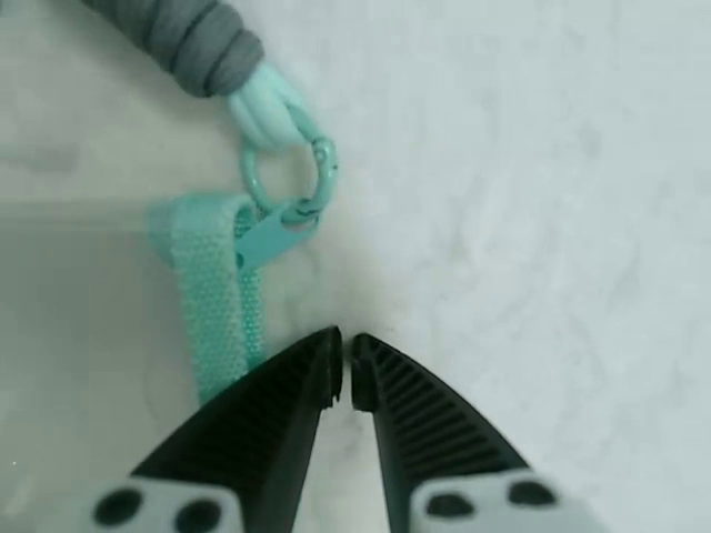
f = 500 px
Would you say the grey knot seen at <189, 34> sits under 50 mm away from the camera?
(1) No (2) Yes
(1)
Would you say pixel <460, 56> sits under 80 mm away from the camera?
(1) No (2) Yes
(1)
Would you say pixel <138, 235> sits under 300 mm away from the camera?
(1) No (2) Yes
(2)
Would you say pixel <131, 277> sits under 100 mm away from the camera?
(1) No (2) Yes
(1)
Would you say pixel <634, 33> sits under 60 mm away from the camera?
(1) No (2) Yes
(1)
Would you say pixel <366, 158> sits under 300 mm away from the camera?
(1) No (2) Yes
(2)
